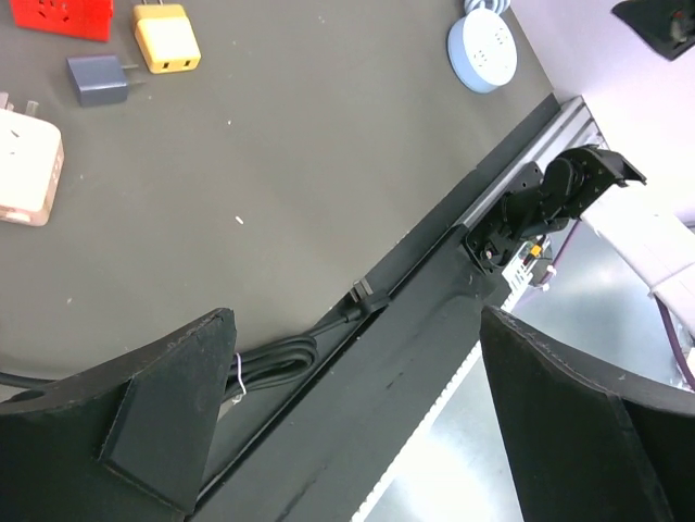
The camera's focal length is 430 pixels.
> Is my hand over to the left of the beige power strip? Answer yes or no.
No.
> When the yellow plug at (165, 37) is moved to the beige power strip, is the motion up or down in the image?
down
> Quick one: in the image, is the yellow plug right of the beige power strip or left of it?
right
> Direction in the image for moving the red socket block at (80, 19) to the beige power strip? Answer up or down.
down
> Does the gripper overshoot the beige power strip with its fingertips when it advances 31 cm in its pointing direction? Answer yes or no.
Yes.
